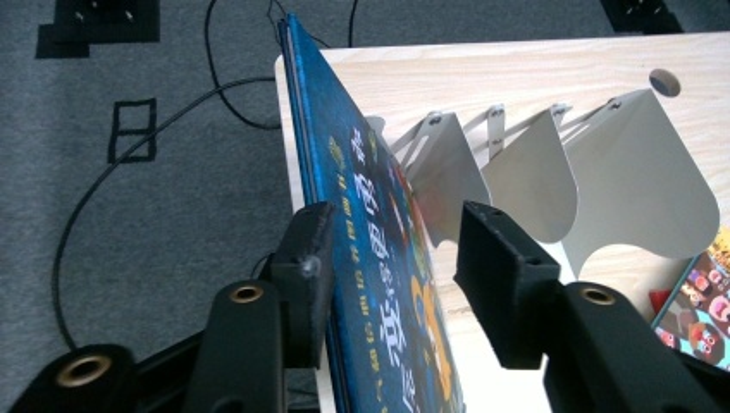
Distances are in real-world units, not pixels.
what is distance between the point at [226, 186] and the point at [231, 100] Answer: Straight line: 28.2 cm.
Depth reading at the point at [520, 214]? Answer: It's 35.0 cm away.
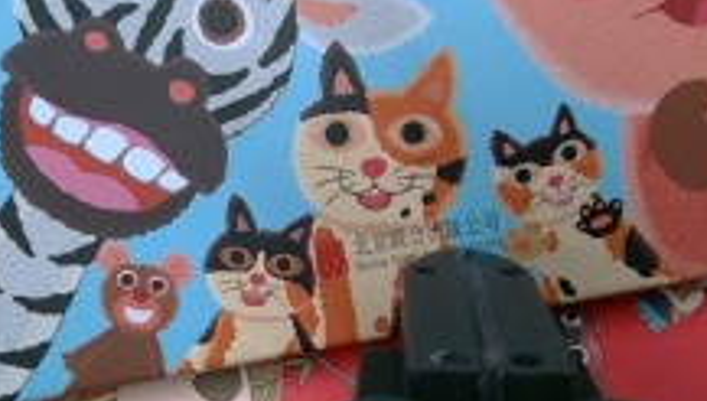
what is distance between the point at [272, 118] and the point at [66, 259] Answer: Straight line: 4.1 cm.
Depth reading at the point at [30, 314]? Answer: It's 11.9 cm away.
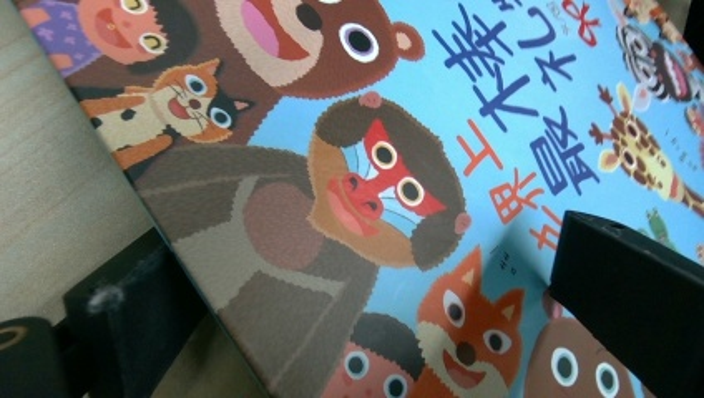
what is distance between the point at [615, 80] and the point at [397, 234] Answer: Straight line: 13.2 cm.
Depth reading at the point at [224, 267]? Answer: It's 6.2 cm away.
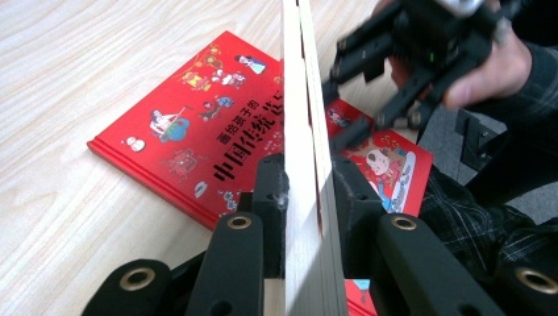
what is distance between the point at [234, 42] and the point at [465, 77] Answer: Straight line: 20.6 cm.
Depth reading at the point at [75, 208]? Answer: It's 18.9 cm away.
